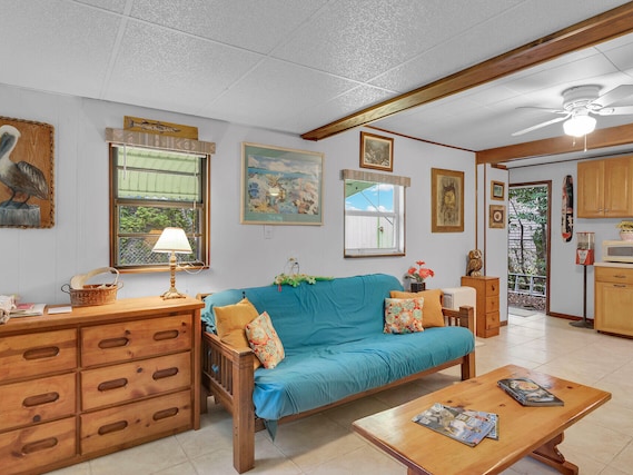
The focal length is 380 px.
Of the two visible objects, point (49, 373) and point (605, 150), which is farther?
point (605, 150)

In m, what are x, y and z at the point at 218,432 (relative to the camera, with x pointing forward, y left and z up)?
(2.63, 0.67, -1.34)

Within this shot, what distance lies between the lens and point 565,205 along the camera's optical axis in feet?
19.6

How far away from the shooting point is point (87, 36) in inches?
73.3

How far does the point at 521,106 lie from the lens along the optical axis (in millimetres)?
3344

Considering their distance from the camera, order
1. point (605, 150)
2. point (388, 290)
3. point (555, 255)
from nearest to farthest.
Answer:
point (388, 290)
point (605, 150)
point (555, 255)

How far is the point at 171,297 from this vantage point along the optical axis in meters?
2.79

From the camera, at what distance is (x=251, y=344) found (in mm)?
2636

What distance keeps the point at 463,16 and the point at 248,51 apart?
1.08 metres

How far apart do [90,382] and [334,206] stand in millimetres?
2571

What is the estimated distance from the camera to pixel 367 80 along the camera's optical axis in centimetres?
245

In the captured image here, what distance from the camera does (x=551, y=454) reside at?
7.24ft

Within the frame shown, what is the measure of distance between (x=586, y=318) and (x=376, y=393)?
461 centimetres

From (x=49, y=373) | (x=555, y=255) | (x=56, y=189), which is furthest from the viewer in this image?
(x=555, y=255)

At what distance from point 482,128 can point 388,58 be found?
239cm

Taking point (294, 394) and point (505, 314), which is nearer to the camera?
point (294, 394)

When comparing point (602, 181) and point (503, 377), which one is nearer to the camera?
point (503, 377)

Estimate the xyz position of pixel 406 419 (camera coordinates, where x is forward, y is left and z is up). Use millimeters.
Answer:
(1883, -445, -900)

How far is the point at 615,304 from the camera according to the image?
4.96 m

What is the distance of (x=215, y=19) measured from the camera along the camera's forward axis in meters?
1.74

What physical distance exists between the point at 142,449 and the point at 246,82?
2.42 metres

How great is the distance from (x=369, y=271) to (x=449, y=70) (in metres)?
2.38

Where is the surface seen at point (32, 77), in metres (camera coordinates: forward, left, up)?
(2.38, 1.76, 0.99)
